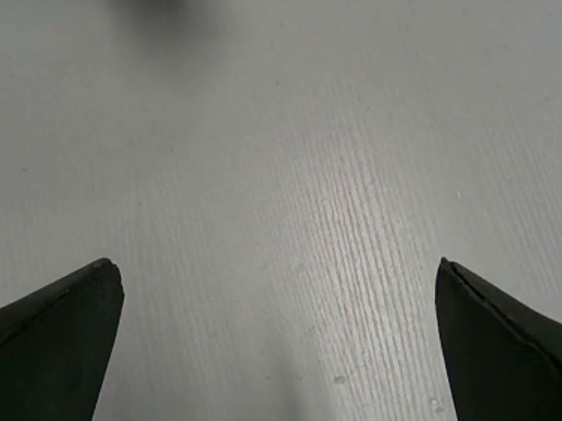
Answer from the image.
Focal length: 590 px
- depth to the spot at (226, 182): 348 millimetres
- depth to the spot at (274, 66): 367 millimetres
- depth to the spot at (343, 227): 341 millimetres
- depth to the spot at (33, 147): 355 millimetres
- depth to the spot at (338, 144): 354 millimetres
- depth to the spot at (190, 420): 315 millimetres
